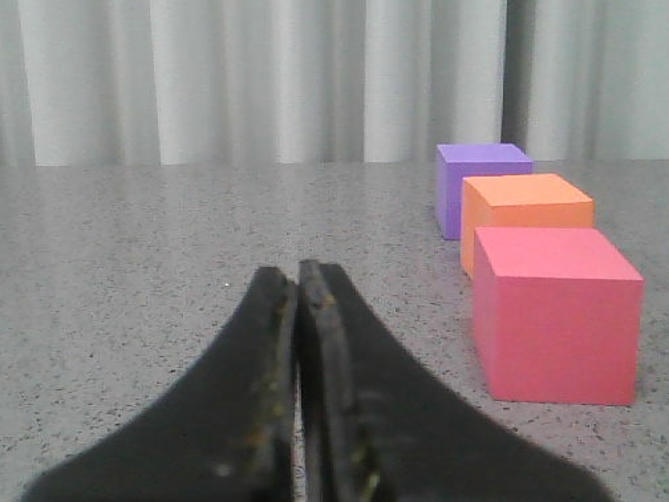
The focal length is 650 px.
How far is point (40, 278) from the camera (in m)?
0.437
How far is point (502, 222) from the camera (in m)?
0.365
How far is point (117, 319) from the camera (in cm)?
37.5
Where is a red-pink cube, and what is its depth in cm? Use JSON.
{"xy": [558, 295], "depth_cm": 27.5}
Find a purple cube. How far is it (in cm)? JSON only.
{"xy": [458, 160], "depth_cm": 47.2}
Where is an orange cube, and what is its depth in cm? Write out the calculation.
Location: (514, 199)
Endpoints: (462, 227), (593, 221)
Size in pixels = √((593 − 462)² + (227 − 221)²) = 131 px
Actual size ≈ 7.9 cm
Depth = focal length × actual size ÷ size in pixels = 650 × 7.9 ÷ 131 = 39.2 cm
